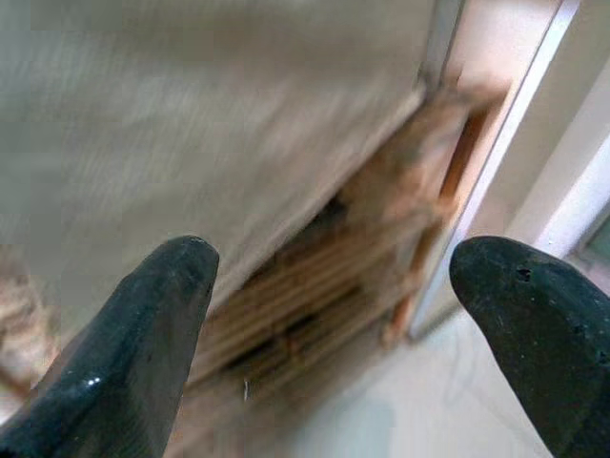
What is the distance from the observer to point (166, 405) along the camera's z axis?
2.77 inches

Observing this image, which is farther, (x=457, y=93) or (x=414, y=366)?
(x=414, y=366)

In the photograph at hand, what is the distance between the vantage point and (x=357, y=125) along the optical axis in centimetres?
34.2

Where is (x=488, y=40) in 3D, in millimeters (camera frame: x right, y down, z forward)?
(227, -236, 486)

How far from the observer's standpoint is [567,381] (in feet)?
0.215

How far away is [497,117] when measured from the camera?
518 millimetres

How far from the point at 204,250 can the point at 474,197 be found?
0.589 m

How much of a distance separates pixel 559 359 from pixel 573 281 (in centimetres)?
1.4

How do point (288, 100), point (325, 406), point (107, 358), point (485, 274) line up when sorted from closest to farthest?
point (107, 358) → point (485, 274) → point (288, 100) → point (325, 406)

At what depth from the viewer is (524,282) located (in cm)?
7.3

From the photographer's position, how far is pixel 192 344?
0.088m

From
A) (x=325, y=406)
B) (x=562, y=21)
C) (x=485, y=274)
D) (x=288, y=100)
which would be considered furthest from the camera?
(x=325, y=406)

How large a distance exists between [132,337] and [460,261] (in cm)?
7.6

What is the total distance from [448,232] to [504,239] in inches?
24.29

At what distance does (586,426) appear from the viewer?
0.063 m

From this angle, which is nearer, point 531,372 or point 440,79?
point 531,372

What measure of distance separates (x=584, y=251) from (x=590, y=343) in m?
1.366

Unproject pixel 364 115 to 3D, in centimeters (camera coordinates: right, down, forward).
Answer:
(5.0, -9.9, 34.2)

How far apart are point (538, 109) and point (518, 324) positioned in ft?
1.808

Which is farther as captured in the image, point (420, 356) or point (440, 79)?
point (420, 356)

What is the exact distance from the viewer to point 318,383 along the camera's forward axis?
836mm

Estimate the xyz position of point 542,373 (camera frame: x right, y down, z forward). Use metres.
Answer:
(0.043, 0.027, 0.071)

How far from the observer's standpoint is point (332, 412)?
0.828 metres
